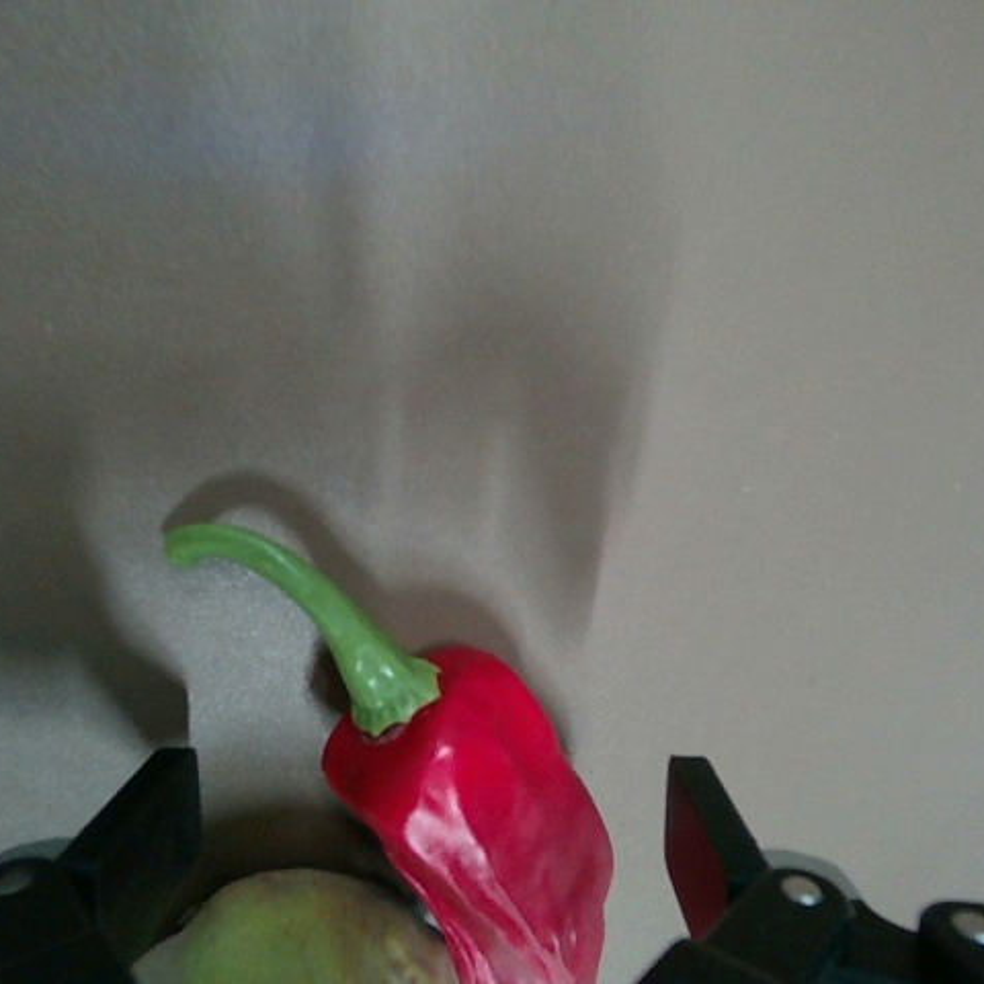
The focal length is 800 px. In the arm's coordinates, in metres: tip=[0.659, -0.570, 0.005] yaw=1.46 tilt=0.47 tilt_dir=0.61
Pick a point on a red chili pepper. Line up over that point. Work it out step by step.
Red chili pepper: at (443, 757)
Spot straight below the gripper: (434, 801)
Gap right in the picture: about -0.002 m
Gap up in the picture: about 0.029 m
Picture right, in the arm's axes = (cos(yaw), sin(yaw)) = (cos(1.46), sin(1.46)) = (0.111, 0.994)
Picture up, in the arm's axes = (-sin(yaw), cos(yaw)) = (-0.994, 0.111)
Move = gap right * picture right + gap up * picture up = -0.002 * (0.111, 0.994) + 0.029 * (-0.994, 0.111) = (-0.029, 0.001) m
Target = tip + move = (0.659, -0.570) + (-0.029, 0.001) = (0.630, -0.569) m
Length of the move = sqrt((-0.029)^2 + 0.001^2) = 0.029 m
Lined up already (within 0.02 m)? 0.029 >= 0.02, so no
